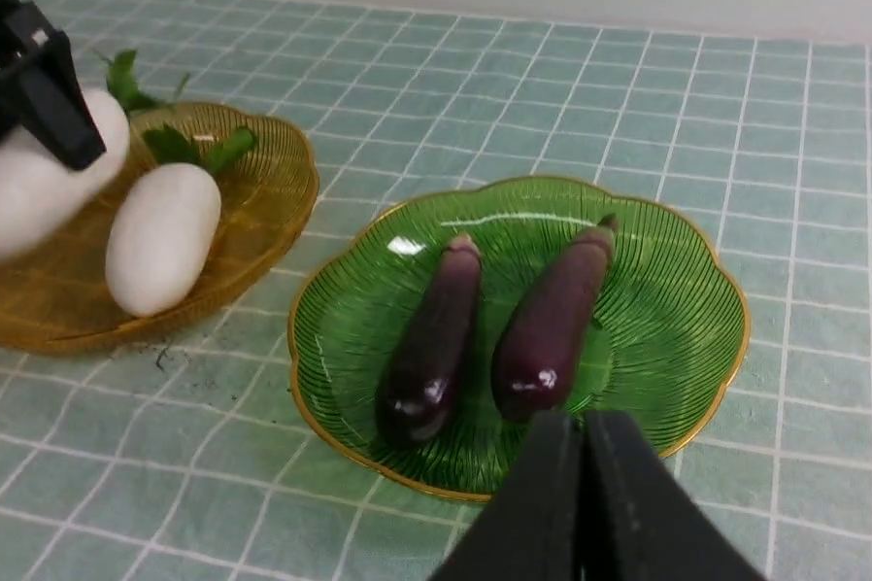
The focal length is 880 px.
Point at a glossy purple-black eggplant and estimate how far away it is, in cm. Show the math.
Pixel: (415, 399)
Edge pixels: (403, 333), (468, 351)
Span in the image = √((468 − 403)² + (351 − 333)²) = 67 px
Physical span ≈ 3.6 cm
Distance from the camera = focal length × physical span ÷ span in the image = 880 × 3.6 ÷ 67 = 47.3 cm
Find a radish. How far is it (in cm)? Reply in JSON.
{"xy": [17, 195], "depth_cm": 52.5}
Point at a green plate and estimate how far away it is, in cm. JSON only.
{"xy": [670, 331], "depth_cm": 52.2}
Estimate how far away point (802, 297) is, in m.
0.548
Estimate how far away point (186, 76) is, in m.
0.789
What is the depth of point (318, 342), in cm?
49.7
